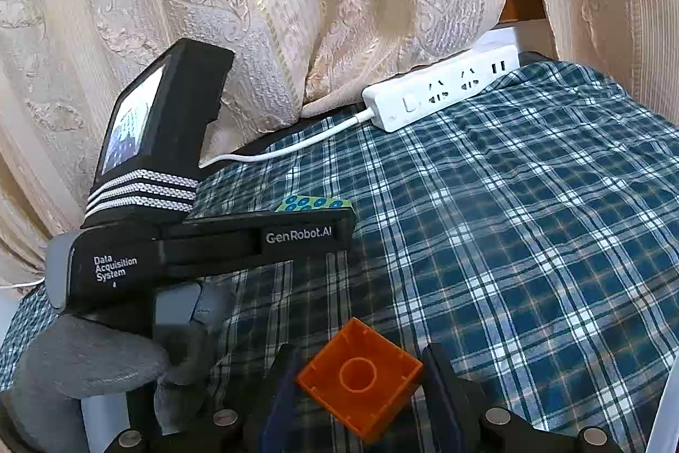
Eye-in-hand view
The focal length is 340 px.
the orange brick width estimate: 34 mm.
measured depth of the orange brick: 111 mm.
